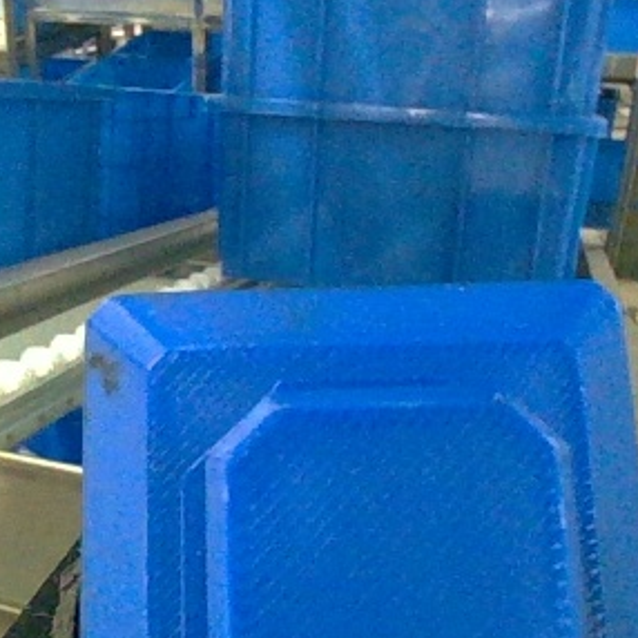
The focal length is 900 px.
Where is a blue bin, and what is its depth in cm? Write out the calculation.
Position in the image: (474, 10)
Edge pixels: (226, 12), (607, 12)
Span in pixels = 607 - 226 = 381 px
Physical span ~ 33.2 cm
Distance from the camera = focal length * physical span / span in pixels = 900 * 33.2 / 381 = 78.4 cm
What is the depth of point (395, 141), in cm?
80.8
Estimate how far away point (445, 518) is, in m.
0.067
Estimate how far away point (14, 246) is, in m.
0.794
